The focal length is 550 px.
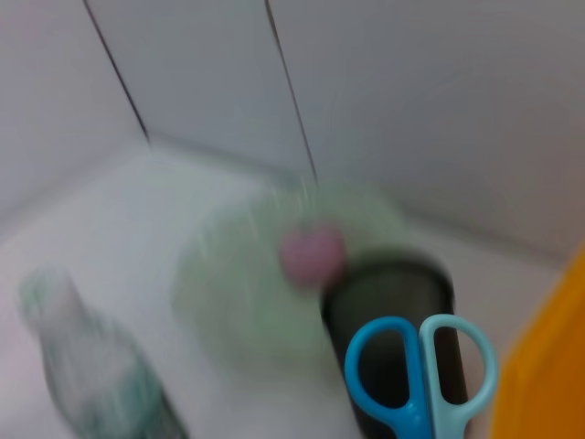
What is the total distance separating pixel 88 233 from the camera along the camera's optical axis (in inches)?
27.33

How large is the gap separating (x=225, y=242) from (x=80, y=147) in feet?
1.50

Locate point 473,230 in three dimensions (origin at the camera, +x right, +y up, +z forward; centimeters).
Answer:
(16.5, -0.9, 52.8)

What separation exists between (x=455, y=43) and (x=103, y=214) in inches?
19.15

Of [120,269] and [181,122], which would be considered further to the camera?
[181,122]

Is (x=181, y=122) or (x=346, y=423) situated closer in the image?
(x=346, y=423)

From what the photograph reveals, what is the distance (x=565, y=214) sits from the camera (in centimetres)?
46.3

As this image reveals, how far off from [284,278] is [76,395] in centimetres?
22.9

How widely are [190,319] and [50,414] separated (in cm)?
13.9

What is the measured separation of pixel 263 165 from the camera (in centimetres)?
74.0

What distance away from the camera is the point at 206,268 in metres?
0.53

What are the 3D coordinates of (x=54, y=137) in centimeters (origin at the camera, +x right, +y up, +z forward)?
(-37.5, 12.8, 85.8)

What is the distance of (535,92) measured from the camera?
16.71 inches

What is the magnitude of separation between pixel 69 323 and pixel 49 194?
1.773 ft

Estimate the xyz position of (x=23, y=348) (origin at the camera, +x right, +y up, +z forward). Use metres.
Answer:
(-0.273, -0.127, 0.555)

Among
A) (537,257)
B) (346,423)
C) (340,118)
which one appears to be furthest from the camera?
(340,118)

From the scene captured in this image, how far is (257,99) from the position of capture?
66.5cm

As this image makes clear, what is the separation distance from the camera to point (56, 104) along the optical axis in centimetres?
84.5

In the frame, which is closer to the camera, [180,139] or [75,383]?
[75,383]

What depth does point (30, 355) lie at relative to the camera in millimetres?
544

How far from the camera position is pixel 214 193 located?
2.269 ft

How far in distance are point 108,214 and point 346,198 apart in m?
0.34

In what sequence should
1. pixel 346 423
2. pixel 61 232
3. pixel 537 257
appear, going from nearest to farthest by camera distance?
pixel 346 423, pixel 537 257, pixel 61 232
